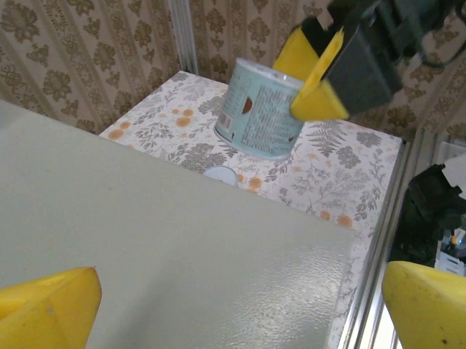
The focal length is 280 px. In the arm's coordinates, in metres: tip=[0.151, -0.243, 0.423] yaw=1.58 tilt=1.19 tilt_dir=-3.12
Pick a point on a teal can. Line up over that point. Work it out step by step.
Teal can: at (256, 123)
Where the gripper would land: (244, 326)
Error right in the picture ≈ 0.013 m
Error up in the picture ≈ 0.142 m
Picture right, in the arm's axes = (cos(yaw), sin(yaw)) = (cos(1.58), sin(1.58)) = (-0.009, 1.000)
Picture up, in the arm's axes = (-sin(yaw), cos(yaw)) = (-1.000, -0.009)
Move = error right × picture right + error up × picture up = 0.013 × (-0.009, 1.000) + 0.142 × (-1.000, -0.009) = (-0.142, 0.012) m
Goal = tip + move = (0.151, -0.243) + (-0.142, 0.012) = (0.009, -0.231) m
Length of the move = √((-0.142)² + 0.012²) = 0.143 m
Already lined up (within 0.02 m)? 0.143 ≥ 0.02, so no
